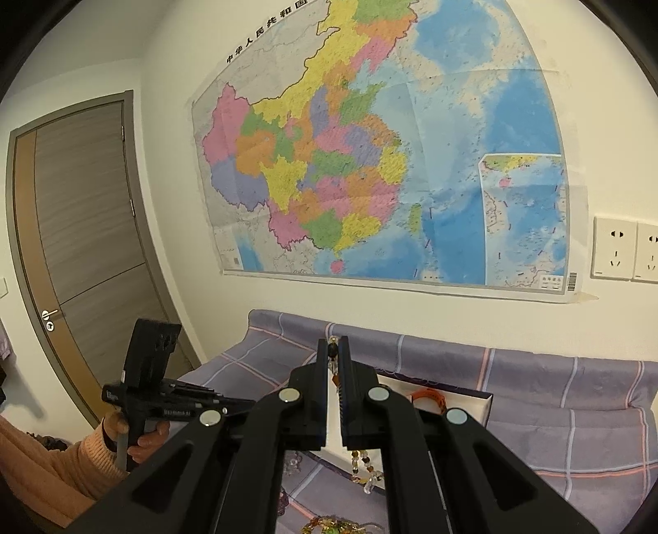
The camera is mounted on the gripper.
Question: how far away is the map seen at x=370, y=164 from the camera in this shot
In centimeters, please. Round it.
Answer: Roughly 37 centimeters.

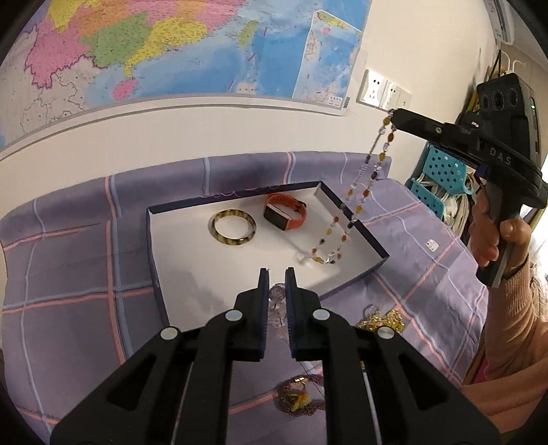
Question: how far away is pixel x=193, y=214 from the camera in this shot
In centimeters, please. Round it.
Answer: Roughly 28 centimeters.

